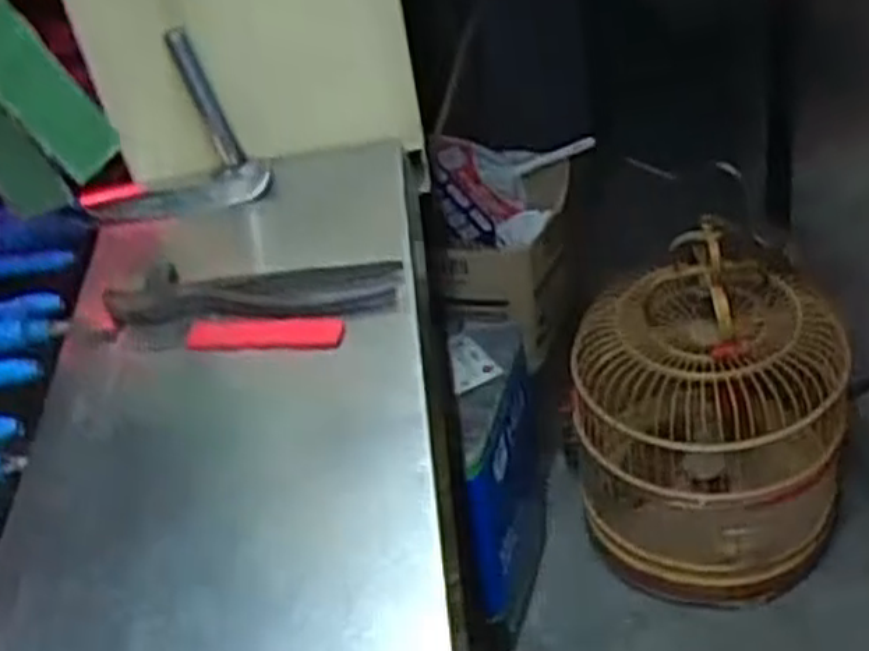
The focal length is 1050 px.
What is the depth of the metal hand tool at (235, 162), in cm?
79.1
